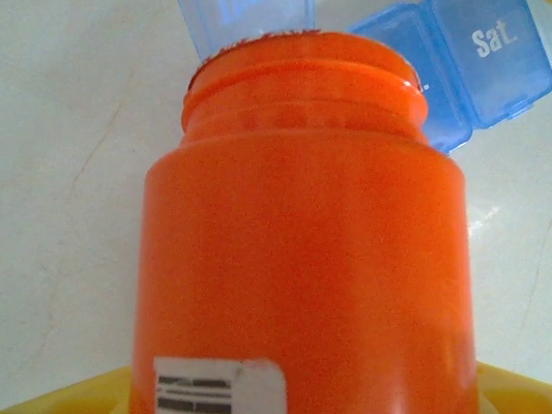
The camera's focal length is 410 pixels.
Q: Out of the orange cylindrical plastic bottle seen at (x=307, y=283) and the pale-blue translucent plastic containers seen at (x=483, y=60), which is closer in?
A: The orange cylindrical plastic bottle is closest.
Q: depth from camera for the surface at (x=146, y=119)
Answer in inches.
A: About 4.4 inches from the camera.
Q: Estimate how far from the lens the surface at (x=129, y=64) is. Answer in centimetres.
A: Looks like 11.1 centimetres.
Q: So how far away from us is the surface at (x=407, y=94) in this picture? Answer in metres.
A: 0.068 metres from the camera.
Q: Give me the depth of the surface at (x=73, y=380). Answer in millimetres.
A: Close to 114 millimetres.
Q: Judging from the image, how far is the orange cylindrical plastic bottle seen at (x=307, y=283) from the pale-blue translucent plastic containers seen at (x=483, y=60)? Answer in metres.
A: Roughly 0.085 metres.
